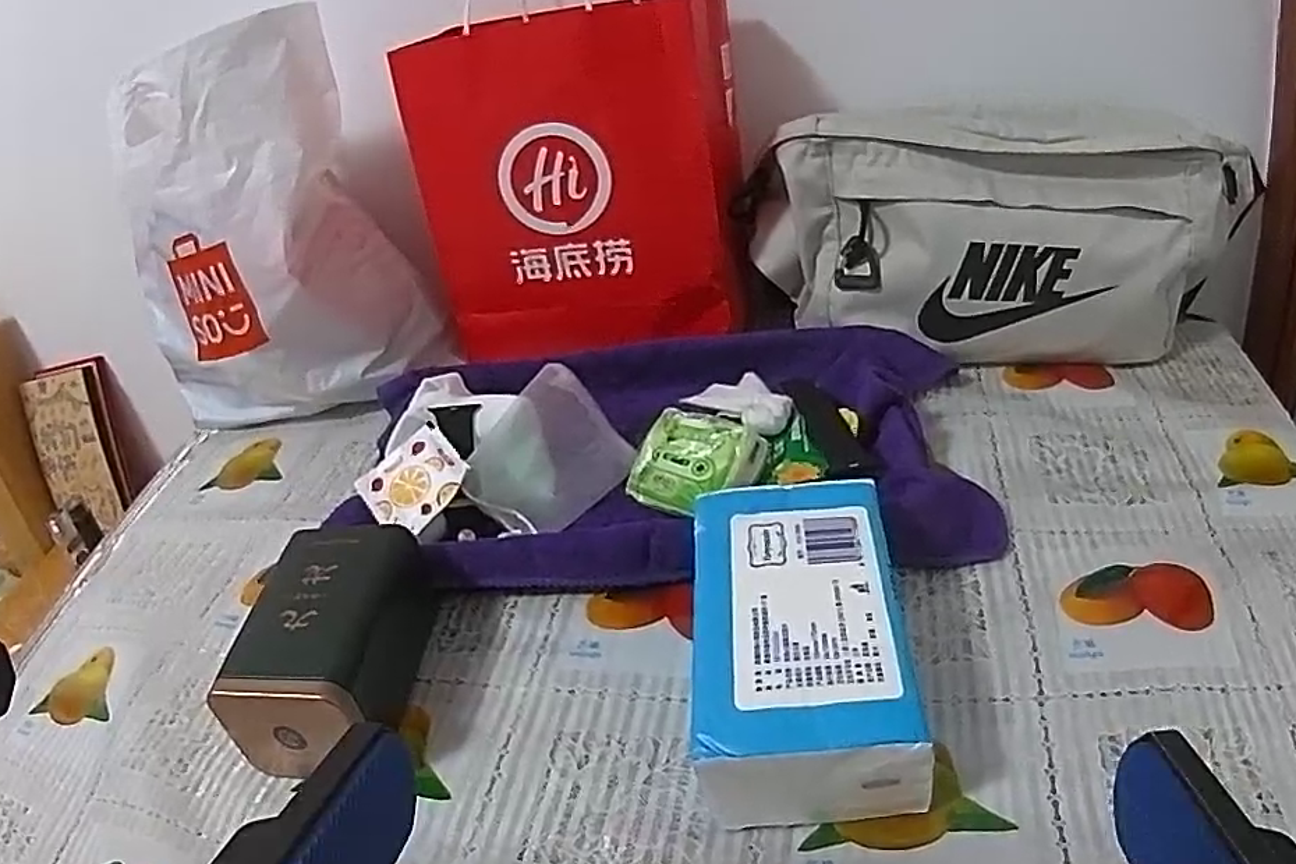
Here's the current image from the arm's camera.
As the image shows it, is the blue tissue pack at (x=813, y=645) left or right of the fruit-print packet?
Right.
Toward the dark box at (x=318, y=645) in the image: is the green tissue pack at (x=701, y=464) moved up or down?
Down.
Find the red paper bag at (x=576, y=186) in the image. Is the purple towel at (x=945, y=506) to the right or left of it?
Right.
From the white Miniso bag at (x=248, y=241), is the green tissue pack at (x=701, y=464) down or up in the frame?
Down.
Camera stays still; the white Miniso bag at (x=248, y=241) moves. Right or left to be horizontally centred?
Right.
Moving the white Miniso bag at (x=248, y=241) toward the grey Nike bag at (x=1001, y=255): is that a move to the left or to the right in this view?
Right.
